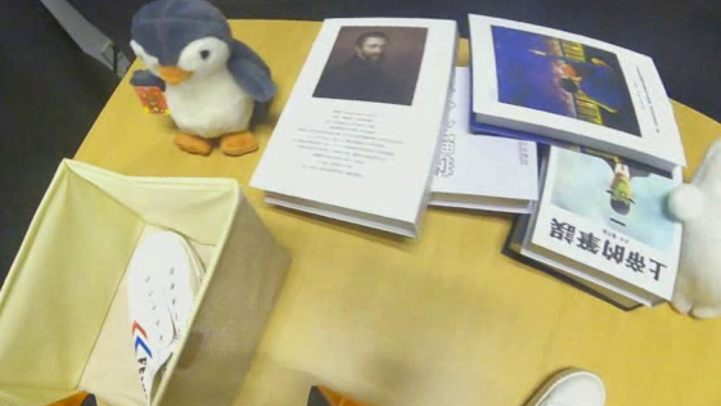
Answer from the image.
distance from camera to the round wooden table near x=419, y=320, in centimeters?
39.7cm.
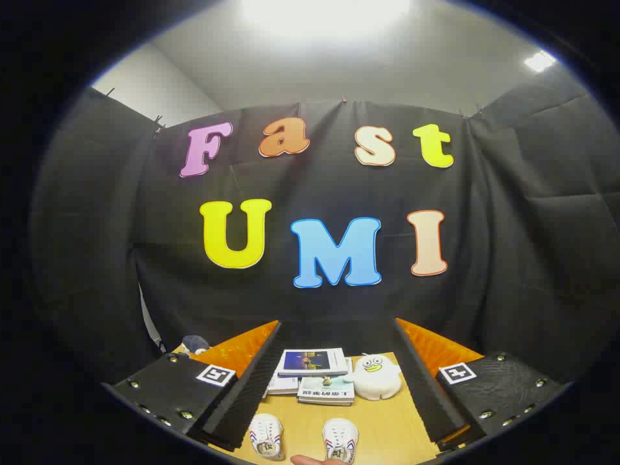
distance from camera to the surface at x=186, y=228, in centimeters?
93.7cm.
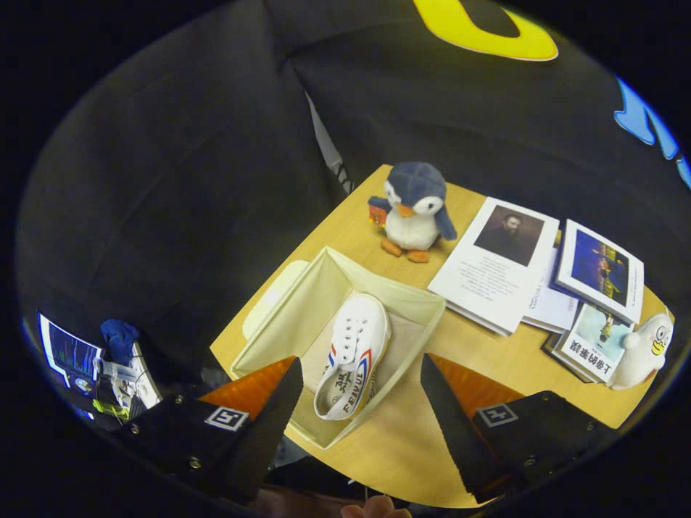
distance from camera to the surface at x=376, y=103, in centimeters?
57.2cm.
